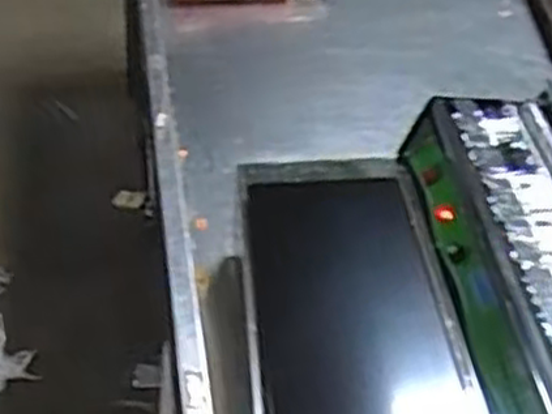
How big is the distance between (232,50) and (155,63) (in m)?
0.113

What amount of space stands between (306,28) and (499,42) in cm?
26.1

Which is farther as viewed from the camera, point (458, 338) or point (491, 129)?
point (491, 129)

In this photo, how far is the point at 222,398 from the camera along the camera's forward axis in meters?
0.732

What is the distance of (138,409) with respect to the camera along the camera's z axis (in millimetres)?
1634

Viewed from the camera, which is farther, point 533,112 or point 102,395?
point 102,395

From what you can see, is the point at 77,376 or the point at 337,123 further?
the point at 77,376

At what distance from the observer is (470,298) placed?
0.658 metres

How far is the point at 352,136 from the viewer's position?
1123 millimetres

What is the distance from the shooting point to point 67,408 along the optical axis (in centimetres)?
167.6

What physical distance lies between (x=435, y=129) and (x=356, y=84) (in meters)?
0.374

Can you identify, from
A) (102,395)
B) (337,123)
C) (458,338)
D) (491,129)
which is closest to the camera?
(458,338)

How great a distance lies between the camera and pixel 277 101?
44.79 inches

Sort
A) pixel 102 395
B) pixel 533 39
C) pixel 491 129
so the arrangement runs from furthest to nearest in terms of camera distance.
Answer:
pixel 102 395
pixel 533 39
pixel 491 129

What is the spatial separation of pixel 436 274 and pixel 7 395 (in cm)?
123.5

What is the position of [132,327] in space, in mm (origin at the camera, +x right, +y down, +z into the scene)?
(-273, 228, 1737)

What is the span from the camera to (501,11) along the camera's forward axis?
4.384ft

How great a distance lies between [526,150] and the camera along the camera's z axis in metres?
0.724

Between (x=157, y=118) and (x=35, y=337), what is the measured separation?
1.014m

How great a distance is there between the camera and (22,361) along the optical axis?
1770mm

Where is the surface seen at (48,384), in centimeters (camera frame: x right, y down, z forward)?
(-43.5, 34.1, 175.1)

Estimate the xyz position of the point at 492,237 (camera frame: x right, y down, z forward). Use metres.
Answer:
(0.151, 0.021, 0.640)

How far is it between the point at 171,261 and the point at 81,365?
3.405 feet
